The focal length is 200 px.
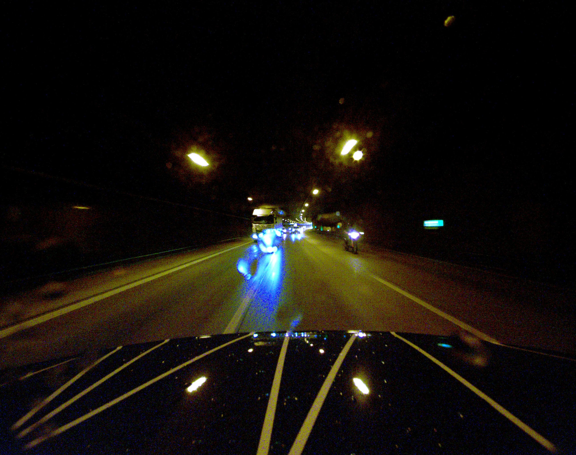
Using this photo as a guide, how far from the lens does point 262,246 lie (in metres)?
17.9

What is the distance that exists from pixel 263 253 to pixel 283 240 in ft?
39.9

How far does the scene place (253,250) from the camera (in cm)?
1502

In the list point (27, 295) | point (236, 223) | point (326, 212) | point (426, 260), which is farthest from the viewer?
point (326, 212)

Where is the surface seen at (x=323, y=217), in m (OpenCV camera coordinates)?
(8.05, -2.94, 48.17)

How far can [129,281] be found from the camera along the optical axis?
6941mm

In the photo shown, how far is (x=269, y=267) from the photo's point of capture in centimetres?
867

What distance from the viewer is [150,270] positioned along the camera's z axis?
343 inches

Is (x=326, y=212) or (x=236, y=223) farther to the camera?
(x=326, y=212)

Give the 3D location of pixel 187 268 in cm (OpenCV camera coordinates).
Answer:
(-448, 171, 892)

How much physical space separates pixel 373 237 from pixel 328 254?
29.3 ft

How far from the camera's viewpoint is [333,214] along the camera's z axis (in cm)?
3519

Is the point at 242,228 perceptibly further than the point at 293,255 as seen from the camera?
Yes

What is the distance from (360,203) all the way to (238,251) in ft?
44.3

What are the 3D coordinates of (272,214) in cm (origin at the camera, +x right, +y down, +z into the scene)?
(-187, -166, 2251)

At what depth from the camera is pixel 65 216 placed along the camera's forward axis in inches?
303

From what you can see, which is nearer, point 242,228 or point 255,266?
point 255,266

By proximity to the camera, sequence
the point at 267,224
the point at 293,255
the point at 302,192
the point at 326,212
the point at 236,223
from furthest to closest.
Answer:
the point at 326,212 → the point at 236,223 → the point at 267,224 → the point at 302,192 → the point at 293,255

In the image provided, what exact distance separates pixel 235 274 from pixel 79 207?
23.1 feet

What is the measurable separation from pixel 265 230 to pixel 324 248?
28.9 ft

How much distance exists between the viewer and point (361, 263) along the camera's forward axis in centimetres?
882

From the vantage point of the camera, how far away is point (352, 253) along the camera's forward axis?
11.8 m

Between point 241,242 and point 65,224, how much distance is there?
17.9 metres
